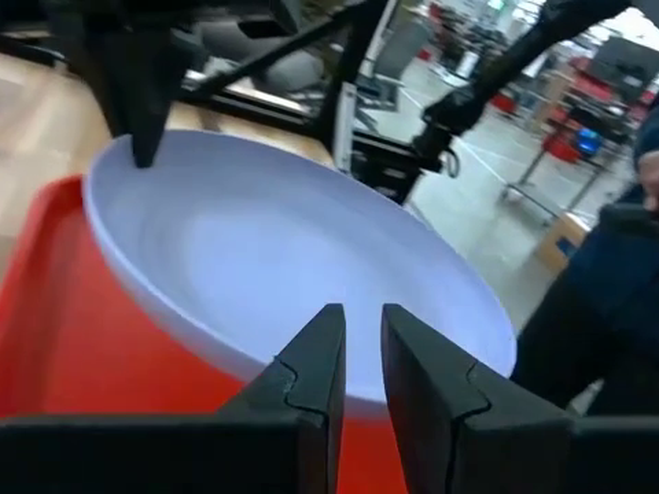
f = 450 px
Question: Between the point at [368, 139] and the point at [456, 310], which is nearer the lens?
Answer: point at [456, 310]

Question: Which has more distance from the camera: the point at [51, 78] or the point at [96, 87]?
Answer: point at [51, 78]

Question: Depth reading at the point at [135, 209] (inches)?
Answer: 9.5

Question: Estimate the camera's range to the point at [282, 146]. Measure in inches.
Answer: 28.5

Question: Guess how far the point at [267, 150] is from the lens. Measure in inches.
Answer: 12.9

